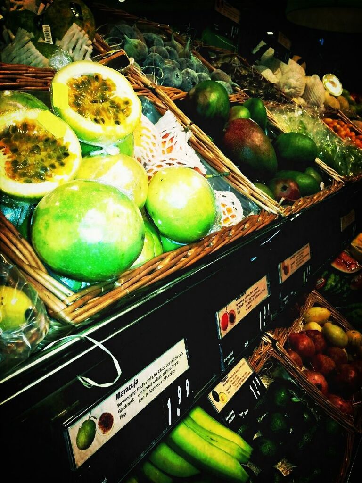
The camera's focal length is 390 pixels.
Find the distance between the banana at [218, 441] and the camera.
39.7 centimeters

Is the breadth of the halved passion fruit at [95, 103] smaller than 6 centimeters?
nope

